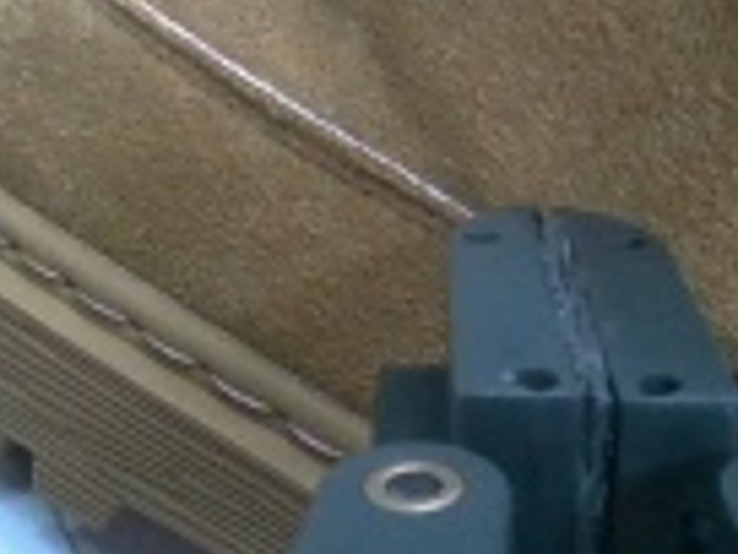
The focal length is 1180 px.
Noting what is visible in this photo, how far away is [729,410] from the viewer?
0.083m

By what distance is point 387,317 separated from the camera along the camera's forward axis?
0.140 meters

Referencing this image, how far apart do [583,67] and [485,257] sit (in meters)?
0.035

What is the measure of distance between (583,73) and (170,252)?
5.6 centimetres

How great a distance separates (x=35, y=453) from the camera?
15.8cm

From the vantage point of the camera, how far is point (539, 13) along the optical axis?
0.434ft

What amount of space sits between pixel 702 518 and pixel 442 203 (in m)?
0.066

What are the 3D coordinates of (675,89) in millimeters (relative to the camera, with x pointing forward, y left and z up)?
(125, -33, 20)

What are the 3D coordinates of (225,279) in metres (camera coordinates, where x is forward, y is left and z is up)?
(0.148, 0.017, 0.000)

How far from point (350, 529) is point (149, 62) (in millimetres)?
95

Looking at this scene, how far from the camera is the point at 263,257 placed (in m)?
0.146

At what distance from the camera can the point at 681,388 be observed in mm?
84

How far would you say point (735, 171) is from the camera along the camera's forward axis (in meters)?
0.123

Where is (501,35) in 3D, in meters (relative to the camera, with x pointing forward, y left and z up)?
(0.135, -0.015, 0.027)

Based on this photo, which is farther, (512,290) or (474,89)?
(474,89)

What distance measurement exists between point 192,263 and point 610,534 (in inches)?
3.10

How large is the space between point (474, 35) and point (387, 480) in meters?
0.073

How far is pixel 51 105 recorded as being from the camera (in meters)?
0.157

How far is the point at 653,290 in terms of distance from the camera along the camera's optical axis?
0.324ft
